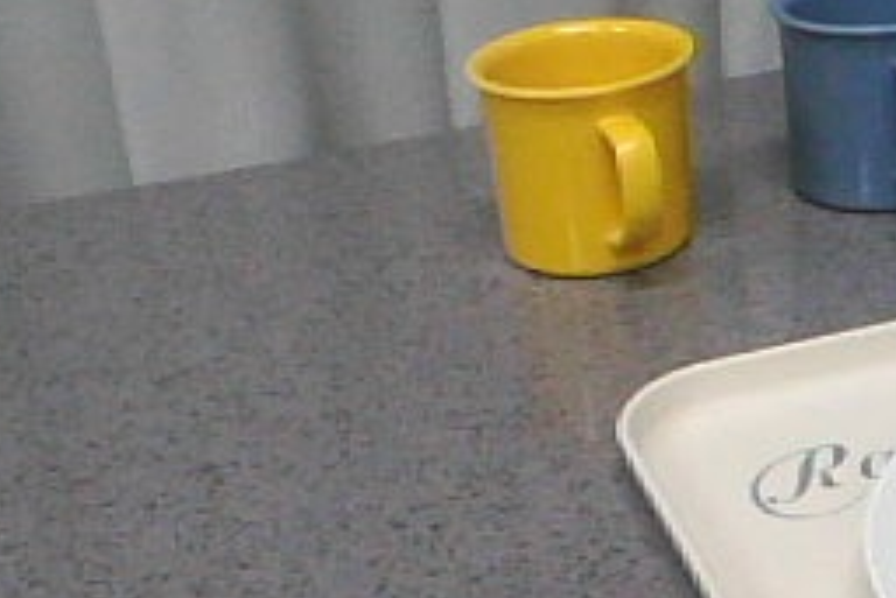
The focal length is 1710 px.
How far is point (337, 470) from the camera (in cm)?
49.2
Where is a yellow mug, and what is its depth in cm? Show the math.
Pixel: (586, 103)
Edge pixels: (491, 146), (691, 146)
Apparent size = 691 - 491 = 200 px
Physical size: about 6.8 cm
Depth = focal length * physical size / apparent size = 1710 * 6.8 / 200 = 58.1 cm
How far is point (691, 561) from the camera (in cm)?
40.9
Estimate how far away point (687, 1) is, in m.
0.76
